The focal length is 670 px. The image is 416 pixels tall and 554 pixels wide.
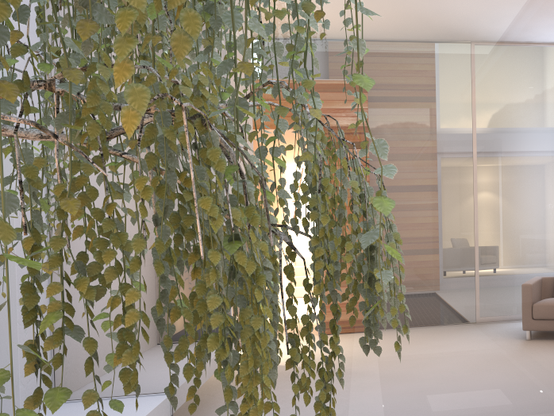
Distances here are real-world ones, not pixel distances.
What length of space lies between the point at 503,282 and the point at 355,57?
136 centimetres

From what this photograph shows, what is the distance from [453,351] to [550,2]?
1.87m

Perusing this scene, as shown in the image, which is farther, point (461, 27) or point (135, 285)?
point (461, 27)

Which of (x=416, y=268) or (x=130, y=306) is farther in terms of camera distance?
(x=416, y=268)

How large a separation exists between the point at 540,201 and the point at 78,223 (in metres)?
2.19

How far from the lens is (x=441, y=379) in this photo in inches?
130

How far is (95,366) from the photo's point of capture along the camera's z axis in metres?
3.49

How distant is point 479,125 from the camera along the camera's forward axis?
3.31 m

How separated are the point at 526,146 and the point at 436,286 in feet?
2.80

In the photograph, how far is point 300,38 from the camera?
1152mm

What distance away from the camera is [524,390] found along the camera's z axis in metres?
3.24

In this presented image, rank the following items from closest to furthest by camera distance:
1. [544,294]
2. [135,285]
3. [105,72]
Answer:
1. [105,72]
2. [135,285]
3. [544,294]

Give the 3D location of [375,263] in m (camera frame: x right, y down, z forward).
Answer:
(0.19, 0.11, 1.33)

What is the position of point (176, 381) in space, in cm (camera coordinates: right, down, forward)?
(-13, 25, 103)

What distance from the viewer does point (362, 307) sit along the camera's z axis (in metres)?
1.34

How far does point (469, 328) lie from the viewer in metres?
3.28

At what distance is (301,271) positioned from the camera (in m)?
3.39

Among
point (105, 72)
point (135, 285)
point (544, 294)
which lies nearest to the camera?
point (105, 72)

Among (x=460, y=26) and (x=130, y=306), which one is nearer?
(x=130, y=306)

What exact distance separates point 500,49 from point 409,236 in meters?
1.06

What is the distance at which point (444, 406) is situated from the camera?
328cm

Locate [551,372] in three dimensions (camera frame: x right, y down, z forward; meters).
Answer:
(1.39, 0.86, 3.22)

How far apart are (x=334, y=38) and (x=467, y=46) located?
0.66m
